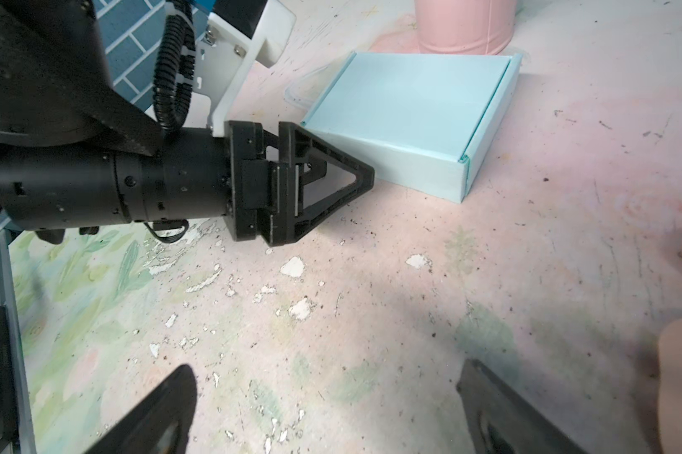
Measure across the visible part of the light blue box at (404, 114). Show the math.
True size ~ 11.2 cm
Edge pixels: (384, 179), (424, 54)
Size in the image = sqrt((424 - 384)**2 + (179 - 54)**2) = 131 px
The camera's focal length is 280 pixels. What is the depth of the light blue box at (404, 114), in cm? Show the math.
Depth = focal length * true size / size in the image = 280 * 11.2 / 131 = 23.9 cm
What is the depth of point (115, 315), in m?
0.294
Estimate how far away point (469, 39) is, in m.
0.267
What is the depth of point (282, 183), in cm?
15.9
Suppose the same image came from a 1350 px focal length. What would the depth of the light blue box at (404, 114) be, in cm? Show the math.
Depth = focal length * true size / size in the image = 1350 * 11.2 / 131 = 115.4 cm
